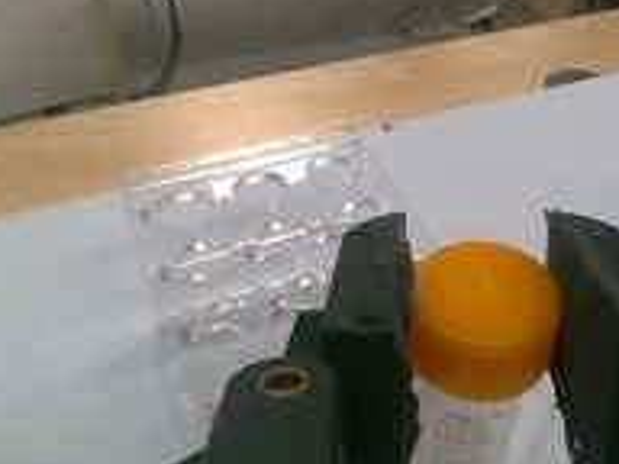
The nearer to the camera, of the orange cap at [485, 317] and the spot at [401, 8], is the orange cap at [485, 317].
